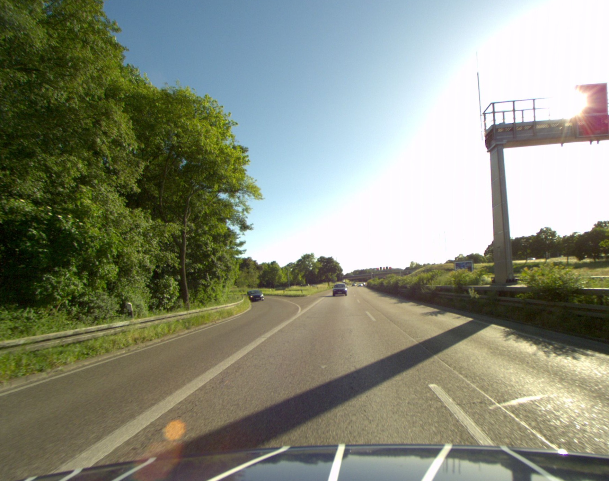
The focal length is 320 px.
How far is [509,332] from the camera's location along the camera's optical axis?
8424mm

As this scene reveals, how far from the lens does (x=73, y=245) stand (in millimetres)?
10782

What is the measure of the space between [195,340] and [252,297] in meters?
29.6

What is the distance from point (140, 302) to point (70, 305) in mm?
3268

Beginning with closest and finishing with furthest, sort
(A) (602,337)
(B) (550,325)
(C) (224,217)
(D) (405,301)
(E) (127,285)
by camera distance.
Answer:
(A) (602,337), (B) (550,325), (E) (127,285), (D) (405,301), (C) (224,217)

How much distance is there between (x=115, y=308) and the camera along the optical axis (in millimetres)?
13710

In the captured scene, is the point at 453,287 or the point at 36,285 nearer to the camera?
the point at 36,285

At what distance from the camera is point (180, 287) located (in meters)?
22.0

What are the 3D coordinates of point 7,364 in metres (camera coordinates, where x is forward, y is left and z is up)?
(6.26, 5.42, -2.34)

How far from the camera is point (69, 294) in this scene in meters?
10.9

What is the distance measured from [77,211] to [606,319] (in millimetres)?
15948

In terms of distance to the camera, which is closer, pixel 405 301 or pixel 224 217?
pixel 405 301

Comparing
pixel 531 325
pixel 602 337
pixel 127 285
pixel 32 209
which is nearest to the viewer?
pixel 602 337

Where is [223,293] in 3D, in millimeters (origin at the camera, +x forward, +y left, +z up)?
(32551, 7904, -5482)

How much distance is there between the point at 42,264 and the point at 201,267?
11656 mm

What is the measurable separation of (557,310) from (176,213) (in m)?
21.1

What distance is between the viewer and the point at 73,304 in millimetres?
12360

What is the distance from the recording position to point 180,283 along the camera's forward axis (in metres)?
21.1

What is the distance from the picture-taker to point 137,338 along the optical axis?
10064mm

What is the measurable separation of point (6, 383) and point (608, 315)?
1226cm

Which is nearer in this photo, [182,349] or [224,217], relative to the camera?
[182,349]

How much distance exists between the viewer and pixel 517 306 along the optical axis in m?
10.3

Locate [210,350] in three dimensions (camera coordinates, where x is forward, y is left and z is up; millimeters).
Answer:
(8654, 2515, -3041)
